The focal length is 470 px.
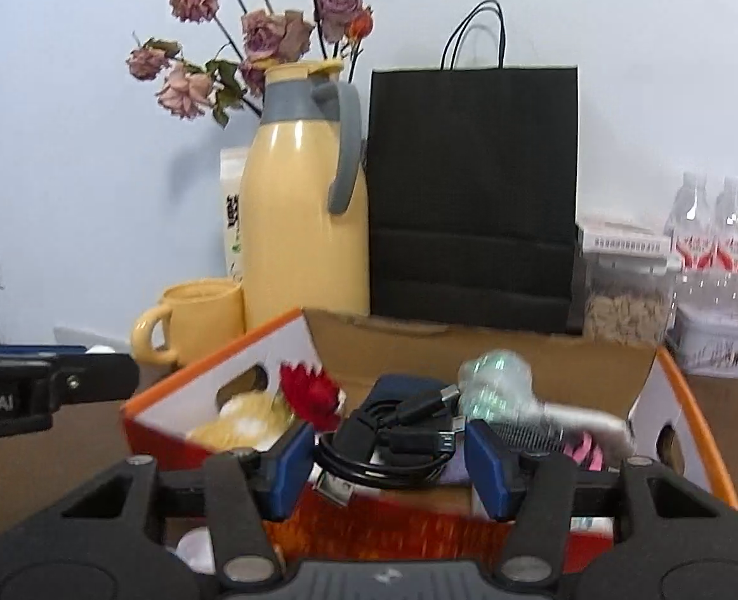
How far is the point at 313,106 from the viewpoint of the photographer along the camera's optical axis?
439mm

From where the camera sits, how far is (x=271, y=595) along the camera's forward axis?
49 mm

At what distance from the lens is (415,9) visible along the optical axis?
22.94 inches

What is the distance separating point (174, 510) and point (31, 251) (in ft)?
4.481

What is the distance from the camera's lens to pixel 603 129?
53.6 cm

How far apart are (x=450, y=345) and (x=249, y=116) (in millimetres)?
547

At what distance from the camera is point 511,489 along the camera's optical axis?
8.8cm

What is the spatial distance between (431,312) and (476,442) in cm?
45.6

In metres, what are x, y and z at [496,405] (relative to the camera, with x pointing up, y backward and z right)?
(-0.072, -0.309, 0.087)

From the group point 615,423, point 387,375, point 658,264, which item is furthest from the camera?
point 658,264

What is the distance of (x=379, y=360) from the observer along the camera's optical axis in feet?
1.398

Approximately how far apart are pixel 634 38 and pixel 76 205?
3.768 feet

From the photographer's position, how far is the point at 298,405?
0.939 feet

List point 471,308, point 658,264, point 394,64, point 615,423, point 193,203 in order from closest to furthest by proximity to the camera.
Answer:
1. point 615,423
2. point 658,264
3. point 471,308
4. point 394,64
5. point 193,203

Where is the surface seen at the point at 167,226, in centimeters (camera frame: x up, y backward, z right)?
(14.3, -85.0, -38.9)

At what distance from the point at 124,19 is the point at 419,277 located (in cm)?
84.7

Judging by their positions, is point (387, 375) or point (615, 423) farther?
point (387, 375)

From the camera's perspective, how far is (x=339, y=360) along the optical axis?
44.2cm

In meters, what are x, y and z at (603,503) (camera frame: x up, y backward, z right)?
(-0.042, -0.082, 0.048)

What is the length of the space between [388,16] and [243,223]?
1.271ft

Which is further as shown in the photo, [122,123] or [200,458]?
[122,123]

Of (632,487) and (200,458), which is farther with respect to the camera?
(200,458)

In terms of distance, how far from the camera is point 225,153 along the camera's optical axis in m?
0.575
